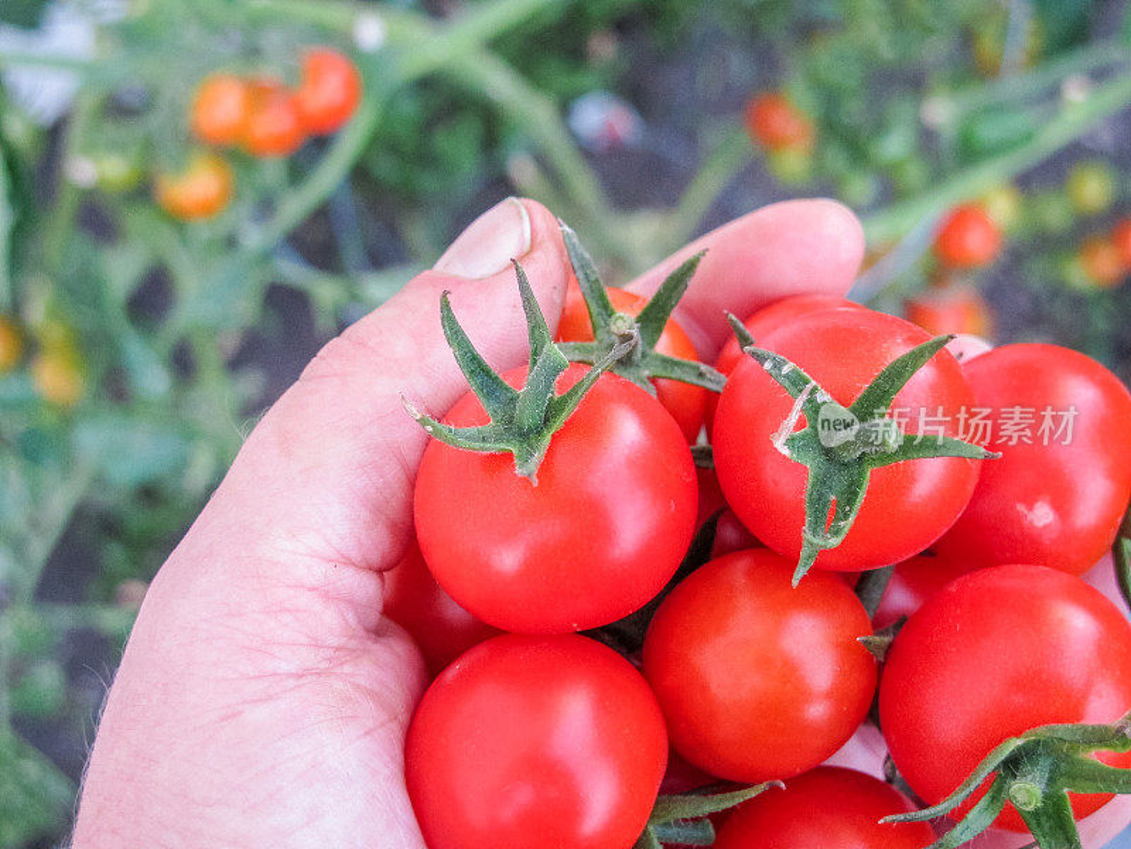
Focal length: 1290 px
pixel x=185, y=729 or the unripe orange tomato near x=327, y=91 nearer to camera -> pixel x=185, y=729
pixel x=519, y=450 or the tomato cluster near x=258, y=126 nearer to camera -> pixel x=519, y=450
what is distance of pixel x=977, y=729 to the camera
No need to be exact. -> 23 centimetres
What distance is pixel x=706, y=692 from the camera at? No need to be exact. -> 24 centimetres
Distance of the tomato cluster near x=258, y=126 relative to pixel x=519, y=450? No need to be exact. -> 24 centimetres
